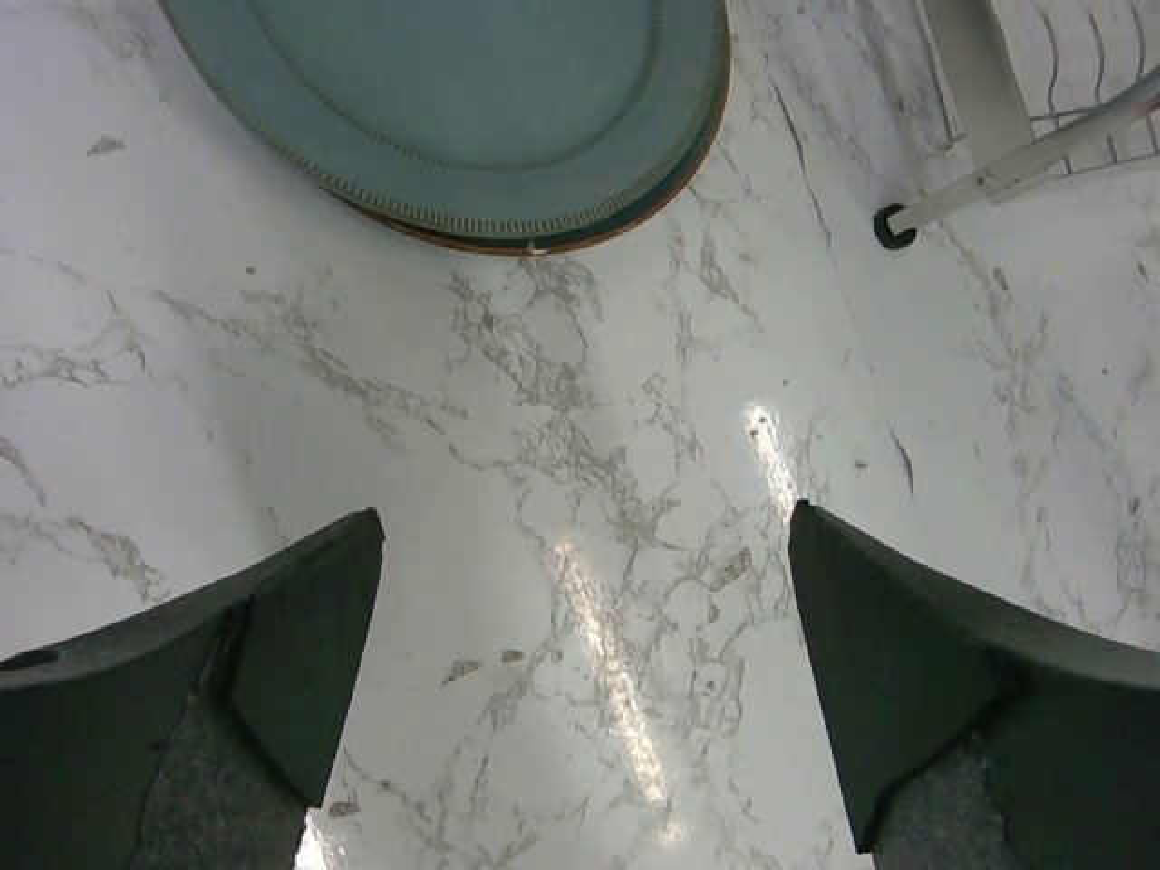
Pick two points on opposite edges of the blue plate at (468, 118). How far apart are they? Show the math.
Real span ≈ 17.8 cm
Edge pixels: (243, 119), (705, 119)
Span in the image = 705 - 243 = 462 px
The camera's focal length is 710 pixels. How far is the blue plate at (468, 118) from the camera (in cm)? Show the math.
Depth = focal length × real span / span in the image = 710 × 17.8 / 462 = 27.4 cm
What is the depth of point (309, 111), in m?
0.24
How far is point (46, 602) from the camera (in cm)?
22.9
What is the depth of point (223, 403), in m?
0.25
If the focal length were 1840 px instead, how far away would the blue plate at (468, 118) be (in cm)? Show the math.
Depth = focal length × real span / span in the image = 1840 × 17.8 / 462 = 70.9 cm
